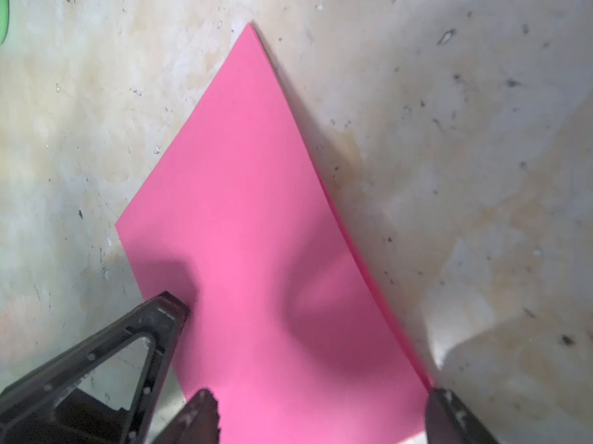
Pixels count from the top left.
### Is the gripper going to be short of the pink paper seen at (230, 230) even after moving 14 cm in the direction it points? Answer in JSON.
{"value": false}

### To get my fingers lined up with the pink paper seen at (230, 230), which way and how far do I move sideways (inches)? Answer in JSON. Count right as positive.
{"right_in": -1.5}

